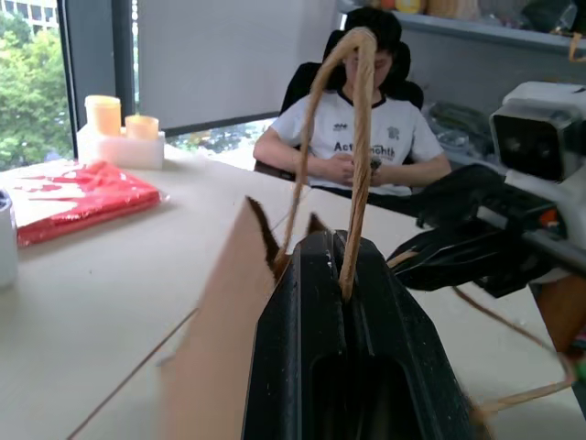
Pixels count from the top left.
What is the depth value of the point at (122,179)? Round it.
57 centimetres
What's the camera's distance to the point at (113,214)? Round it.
49 centimetres
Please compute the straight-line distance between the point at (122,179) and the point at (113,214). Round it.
10 centimetres
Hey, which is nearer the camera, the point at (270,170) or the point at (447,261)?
the point at (447,261)
